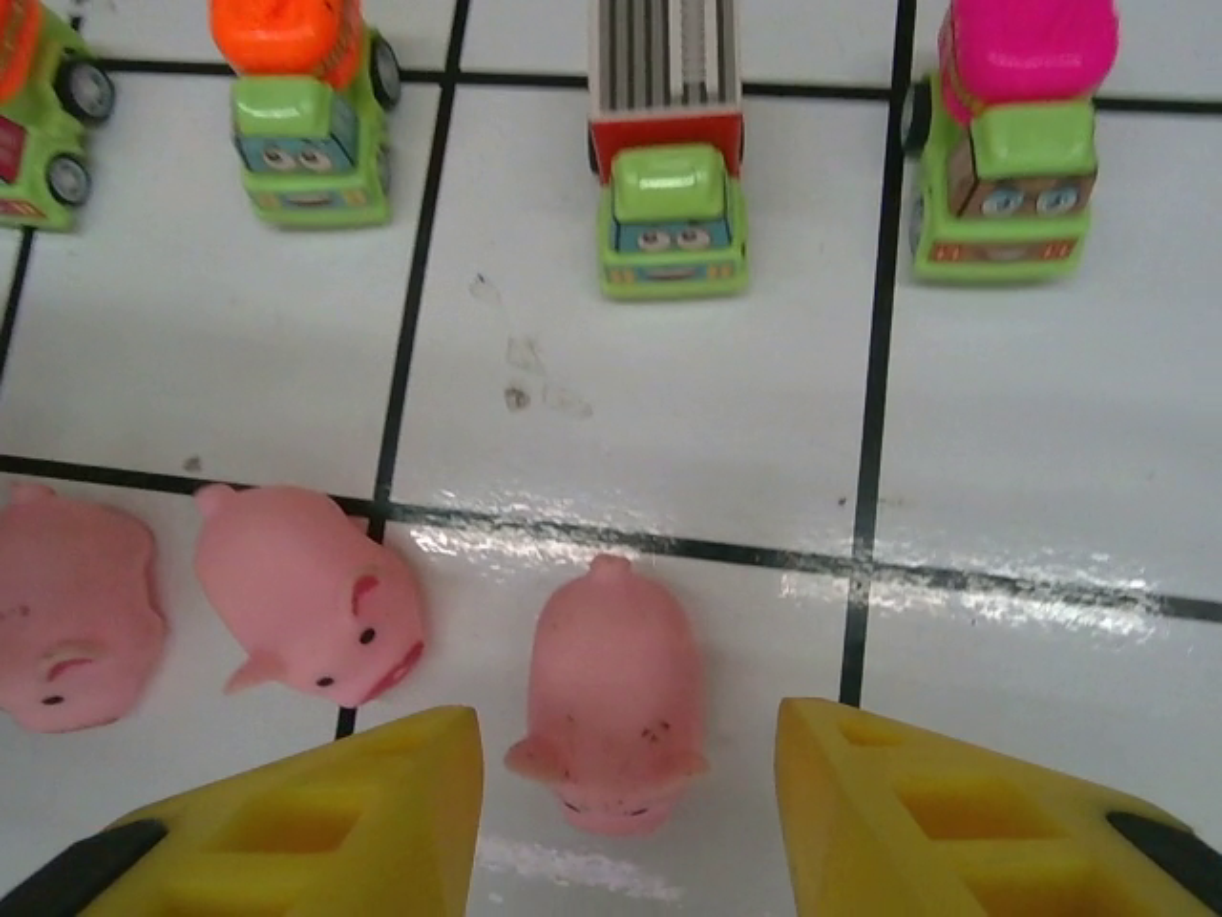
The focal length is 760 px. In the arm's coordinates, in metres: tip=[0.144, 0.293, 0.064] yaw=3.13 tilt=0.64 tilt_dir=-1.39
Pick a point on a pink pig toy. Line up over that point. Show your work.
Pink pig toy: at (613, 740)
Going straight down, the gripper lands at: (655, 702)
Error right in the image ~ -0.008 m
Error up in the image ~ -0.006 m
Image right, in the arm's axes = (cos(yaw), sin(yaw)) = (cos(3.13), sin(3.13)) = (-1.000, 0.012)
Image up, in the arm's axes = (-sin(yaw), cos(yaw)) = (-0.012, -1.000)
Move = error right * image right + error up * image up = -0.008 * (-1.000, 0.012) + (-0.006) * (-0.012, -1.000) = (0.008, 0.006) m
Target = tip + move = (0.144, 0.293) + (0.008, 0.006) = (0.152, 0.299) m
Length of the move = sqrt(0.008**2 + 0.006**2) = 0.010 m
Lined up before the move (within 0.02 m)? 0.010 < 0.02, so yes
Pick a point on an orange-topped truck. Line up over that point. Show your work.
Orange-topped truck: at (316, 90)
Going straight down, the gripper lands at: (655, 702)
Error right in the image ~ -0.061 m
Error up in the image ~ 0.114 m
Image right, in the arm's axes = (cos(yaw), sin(yaw)) = (cos(3.13), sin(3.13)) = (-1.000, 0.012)
Image up, in the arm's axes = (-sin(yaw), cos(yaw)) = (-0.012, -1.000)
Move = error right * image right + error up * image up = -0.061 * (-1.000, 0.012) + 0.114 * (-0.012, -1.000) = (0.060, -0.115) m
Target = tip + move = (0.144, 0.293) + (0.060, -0.115) = (0.204, 0.178) m
Length of the move = sqrt(0.060**2 + (-0.115)**2) = 0.130 m
Lined up before the move (within 0.02 m)? 0.130 >= 0.02, so no
